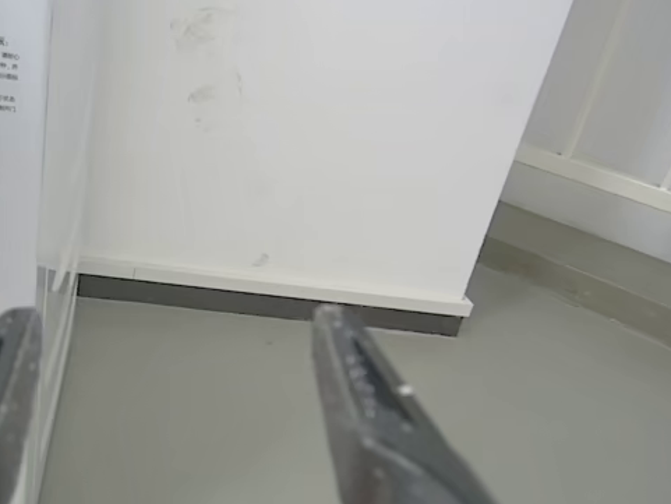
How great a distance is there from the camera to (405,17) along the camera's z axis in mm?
1100

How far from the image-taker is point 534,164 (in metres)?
1.75

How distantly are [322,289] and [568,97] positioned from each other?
803 millimetres

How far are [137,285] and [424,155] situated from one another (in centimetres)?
54.0

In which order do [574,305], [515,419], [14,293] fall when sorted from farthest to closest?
1. [574,305]
2. [515,419]
3. [14,293]

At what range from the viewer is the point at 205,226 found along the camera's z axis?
1200mm

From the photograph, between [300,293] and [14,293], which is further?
[300,293]

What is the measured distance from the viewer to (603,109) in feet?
5.53

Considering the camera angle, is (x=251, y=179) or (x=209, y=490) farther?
(x=251, y=179)

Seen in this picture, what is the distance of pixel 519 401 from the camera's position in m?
1.20

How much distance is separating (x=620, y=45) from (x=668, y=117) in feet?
0.59

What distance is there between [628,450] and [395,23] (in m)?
0.73

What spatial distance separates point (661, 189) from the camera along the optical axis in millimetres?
1638

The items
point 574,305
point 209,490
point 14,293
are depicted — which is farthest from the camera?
point 574,305

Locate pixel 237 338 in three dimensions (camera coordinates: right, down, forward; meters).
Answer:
(-0.167, 0.148, 1.180)

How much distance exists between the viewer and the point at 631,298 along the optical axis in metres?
1.59

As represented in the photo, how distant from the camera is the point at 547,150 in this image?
5.765 feet

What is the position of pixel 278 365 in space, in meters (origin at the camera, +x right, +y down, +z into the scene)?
(-0.093, 0.184, 1.132)

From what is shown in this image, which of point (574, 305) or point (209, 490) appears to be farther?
point (574, 305)

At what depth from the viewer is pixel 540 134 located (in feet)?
5.75

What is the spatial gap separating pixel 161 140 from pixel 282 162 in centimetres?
20.5

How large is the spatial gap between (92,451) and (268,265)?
0.52 meters

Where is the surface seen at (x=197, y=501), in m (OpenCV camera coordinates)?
(-0.162, 0.300, 0.803)
